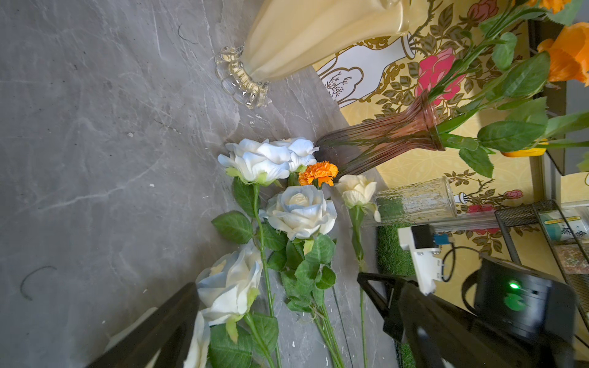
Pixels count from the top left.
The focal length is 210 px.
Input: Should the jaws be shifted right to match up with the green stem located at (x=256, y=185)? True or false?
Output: False.
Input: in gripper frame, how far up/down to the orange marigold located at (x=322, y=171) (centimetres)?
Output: 5.7 down
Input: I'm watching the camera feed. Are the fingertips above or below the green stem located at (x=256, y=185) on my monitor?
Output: Below.
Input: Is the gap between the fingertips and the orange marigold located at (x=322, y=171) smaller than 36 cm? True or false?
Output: True.
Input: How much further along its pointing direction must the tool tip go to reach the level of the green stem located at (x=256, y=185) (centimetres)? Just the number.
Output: 17.5
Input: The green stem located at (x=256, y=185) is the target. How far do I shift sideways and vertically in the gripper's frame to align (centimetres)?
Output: 5.2 left, 4.2 down
